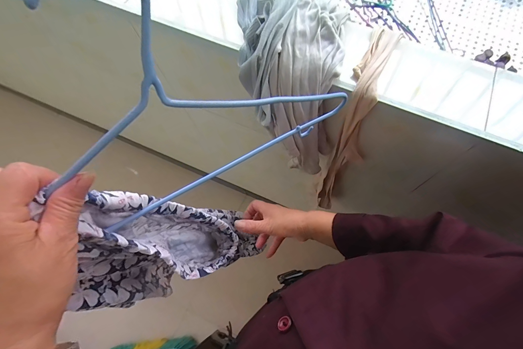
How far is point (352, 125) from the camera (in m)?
0.529
